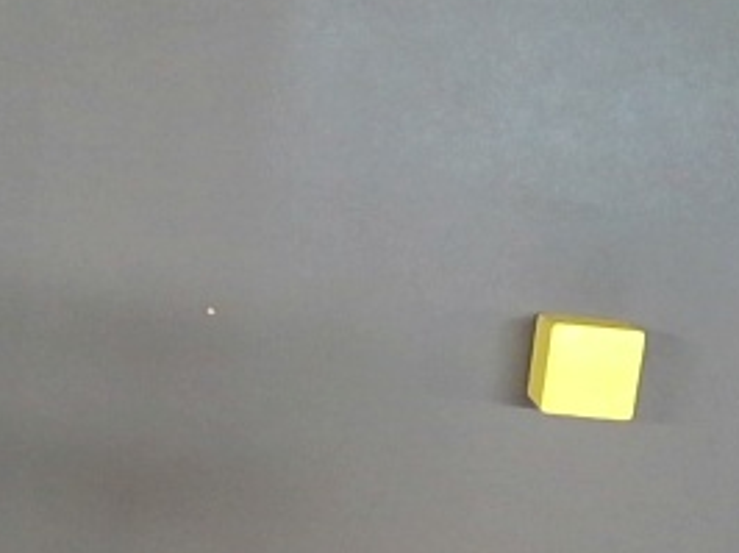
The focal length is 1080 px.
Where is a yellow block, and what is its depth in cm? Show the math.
Location: (582, 359)
Edges: (531, 362), (639, 374)
Apparent size = √((639 − 531)² + (374 − 362)²) = 109 px
Actual size ≈ 5.7 cm
Distance from the camera = focal length × actual size / apparent size = 1080 × 5.7 / 109 = 56.5 cm
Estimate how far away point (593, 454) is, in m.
0.632
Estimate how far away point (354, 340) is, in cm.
62.6
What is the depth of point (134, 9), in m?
0.594
